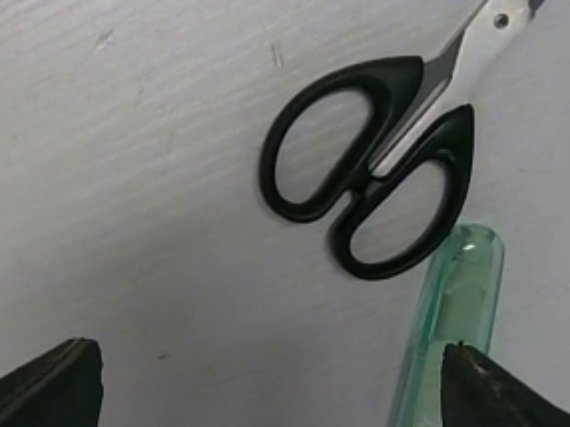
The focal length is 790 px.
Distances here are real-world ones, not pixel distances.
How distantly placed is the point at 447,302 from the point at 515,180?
0.045 metres

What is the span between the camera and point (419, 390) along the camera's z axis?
25.1 cm

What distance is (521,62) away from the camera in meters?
0.242

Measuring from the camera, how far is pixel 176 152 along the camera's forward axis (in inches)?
9.22

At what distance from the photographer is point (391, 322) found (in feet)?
0.837

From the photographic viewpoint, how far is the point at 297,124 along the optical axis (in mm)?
236

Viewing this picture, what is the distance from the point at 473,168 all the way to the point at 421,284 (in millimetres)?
40

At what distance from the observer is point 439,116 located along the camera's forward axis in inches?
9.38

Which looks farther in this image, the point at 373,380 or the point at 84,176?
the point at 373,380

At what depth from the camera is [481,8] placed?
0.235 meters

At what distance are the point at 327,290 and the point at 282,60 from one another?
0.073 meters

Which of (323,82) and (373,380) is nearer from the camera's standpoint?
(323,82)

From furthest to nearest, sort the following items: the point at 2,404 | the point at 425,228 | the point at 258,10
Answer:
the point at 425,228
the point at 258,10
the point at 2,404

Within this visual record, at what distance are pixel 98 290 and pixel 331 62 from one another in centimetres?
9.8

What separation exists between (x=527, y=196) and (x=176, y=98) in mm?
115

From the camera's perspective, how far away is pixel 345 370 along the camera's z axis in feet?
0.844

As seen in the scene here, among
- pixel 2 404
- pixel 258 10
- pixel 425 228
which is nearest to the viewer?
pixel 2 404

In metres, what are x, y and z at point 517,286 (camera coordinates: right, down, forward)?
(0.078, 0.024, 0.259)

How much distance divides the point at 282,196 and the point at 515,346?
0.097 m

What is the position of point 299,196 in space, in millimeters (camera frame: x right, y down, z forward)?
(5, -5, 241)

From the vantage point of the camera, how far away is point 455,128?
23.9 cm

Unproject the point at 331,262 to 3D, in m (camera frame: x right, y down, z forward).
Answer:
(0.015, 0.016, 0.248)
